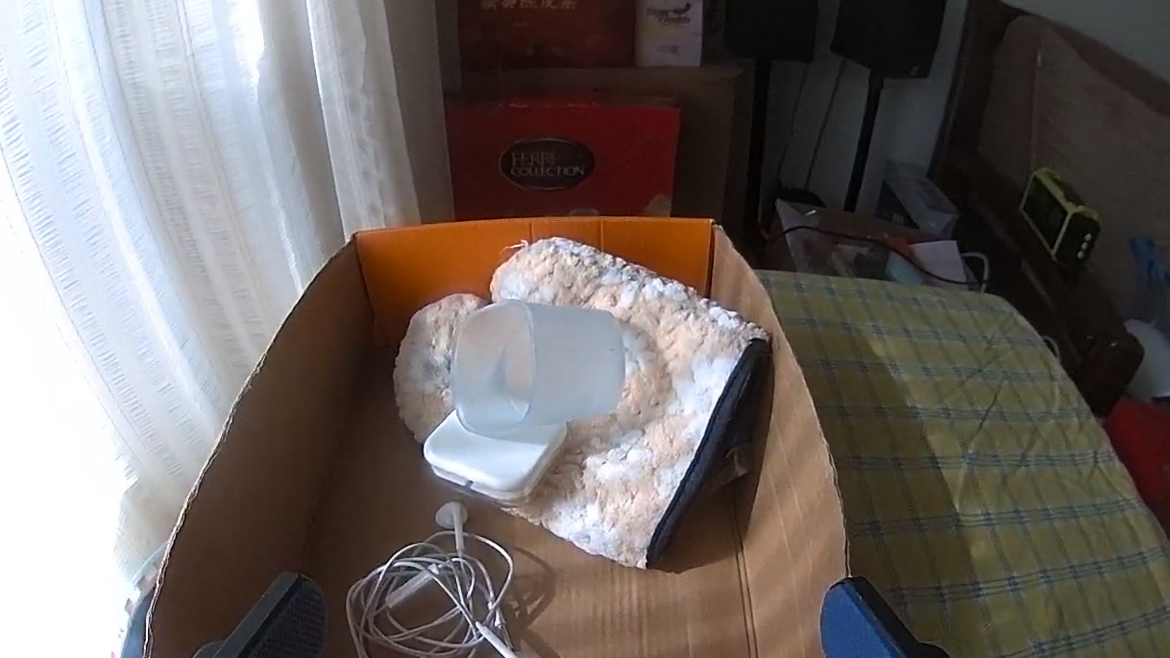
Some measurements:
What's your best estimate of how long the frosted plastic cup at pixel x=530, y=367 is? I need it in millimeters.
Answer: 88 millimeters
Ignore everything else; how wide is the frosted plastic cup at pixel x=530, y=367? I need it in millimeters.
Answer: 57 millimeters
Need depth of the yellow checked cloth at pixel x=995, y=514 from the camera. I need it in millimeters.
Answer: 297 millimeters
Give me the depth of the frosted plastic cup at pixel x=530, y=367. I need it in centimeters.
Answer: 27.9 centimeters
